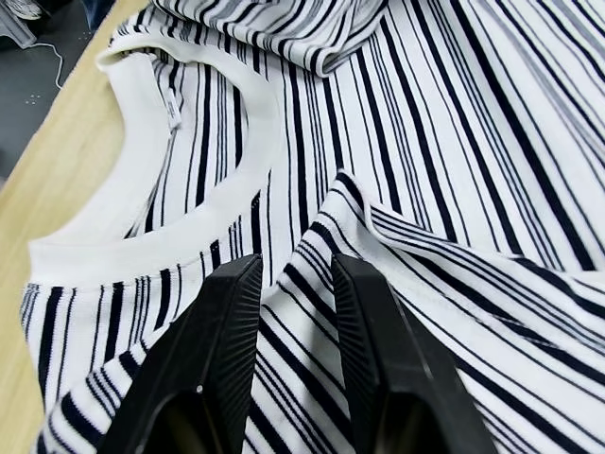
1. Which one's nearer, point x=248, y=92 or point x=102, y=278?
Point x=102, y=278
2. What is the distance between the camera and point x=219, y=116?
Approx. 14.2 cm
3. Which is nearest the camera out of point x=458, y=264 and point x=491, y=132?
Point x=458, y=264
4. Point x=189, y=156: more than 10 cm from the lens or not? Answer yes or no.
Yes
5. i need the depth for point x=262, y=294
Approx. 10.2 cm
